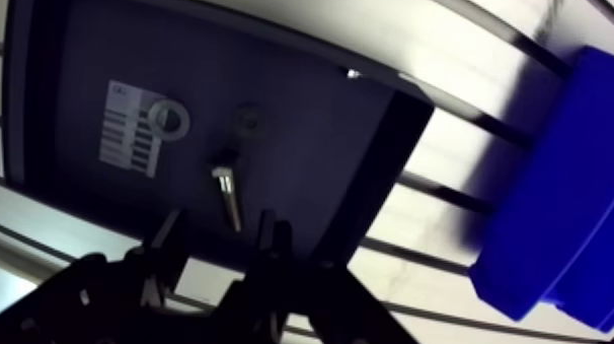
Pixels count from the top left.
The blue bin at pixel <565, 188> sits 17.0cm from the camera.
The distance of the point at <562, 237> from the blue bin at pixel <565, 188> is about 2.7cm.
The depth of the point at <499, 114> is 19.7cm.
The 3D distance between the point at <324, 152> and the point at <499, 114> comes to 10.1cm.
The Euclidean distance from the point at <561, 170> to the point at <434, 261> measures 11.2cm.
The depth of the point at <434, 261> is 25.6cm.
